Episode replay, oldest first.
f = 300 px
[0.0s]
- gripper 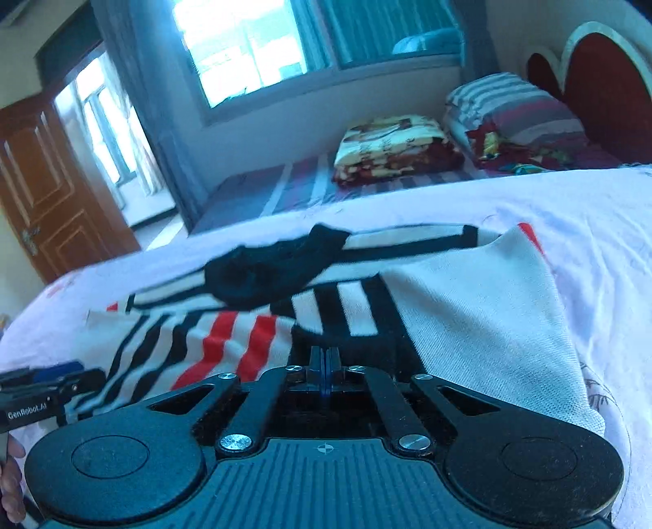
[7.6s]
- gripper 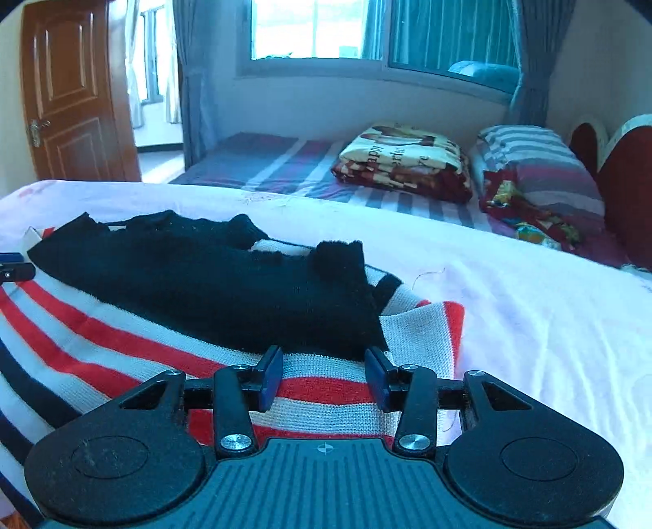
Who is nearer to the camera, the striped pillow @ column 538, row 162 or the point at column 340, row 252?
the point at column 340, row 252
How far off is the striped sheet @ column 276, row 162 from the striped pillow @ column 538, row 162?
1.09 m
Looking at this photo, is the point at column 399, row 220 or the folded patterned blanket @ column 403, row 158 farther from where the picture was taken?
the folded patterned blanket @ column 403, row 158
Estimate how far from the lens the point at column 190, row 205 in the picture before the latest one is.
1.71 m
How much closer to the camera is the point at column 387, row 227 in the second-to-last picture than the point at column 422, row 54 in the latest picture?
1.18 m
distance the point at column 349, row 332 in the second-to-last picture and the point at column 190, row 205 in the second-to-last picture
1.80 m
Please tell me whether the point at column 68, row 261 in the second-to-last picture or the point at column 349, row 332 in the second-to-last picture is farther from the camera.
the point at column 68, row 261 in the second-to-last picture
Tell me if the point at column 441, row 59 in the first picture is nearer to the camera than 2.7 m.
yes
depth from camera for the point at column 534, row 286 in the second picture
0.24 m
